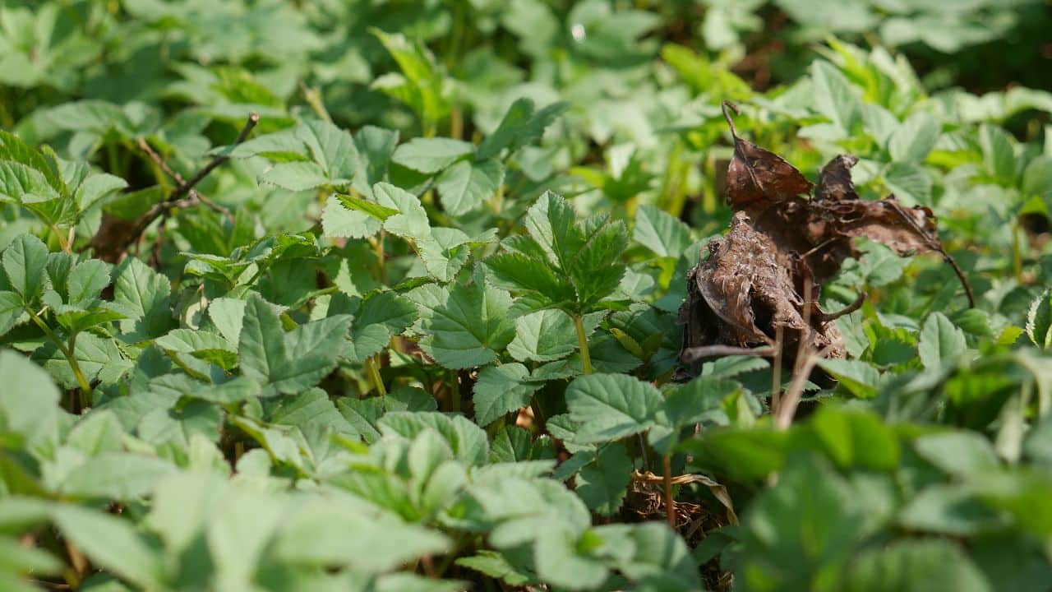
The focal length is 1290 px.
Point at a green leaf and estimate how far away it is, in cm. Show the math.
Pixel: (800, 529)
Edges: (751, 588), (840, 475)
Size in pixels = √((840 - 751)² + (588 - 475)²) = 144 px
True size ≈ 4.7 cm
Depth = focal length × true size / size in pixels = 1290 × 4.7 / 144 = 42.1 cm
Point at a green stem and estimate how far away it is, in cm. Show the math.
Pixel: (66, 354)
Edges: (27, 306), (90, 400)
Size in pixels = √((90 - 27)² + (400 - 306)²) = 113 px
True size ≈ 5.0 cm
Depth = focal length × true size / size in pixels = 1290 × 5.0 / 113 = 57.1 cm
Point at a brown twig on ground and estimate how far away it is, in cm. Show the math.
Pixel: (172, 201)
Edges: (98, 256), (258, 121)
Size in pixels = √((258 - 98)² + (256 - 121)²) = 209 px
True size ≈ 11.5 cm
Depth = focal length × true size / size in pixels = 1290 × 11.5 / 209 = 71.0 cm
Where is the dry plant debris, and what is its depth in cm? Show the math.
Pixel: (789, 255)
Edges: (682, 352), (892, 196)
Size in pixels = √((892 - 682)² + (352 - 196)²) = 262 px
True size ≈ 12.7 cm
Depth = focal length × true size / size in pixels = 1290 × 12.7 / 262 = 62.5 cm
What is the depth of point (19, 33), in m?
0.87
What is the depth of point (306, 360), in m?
0.53
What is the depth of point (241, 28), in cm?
90.3
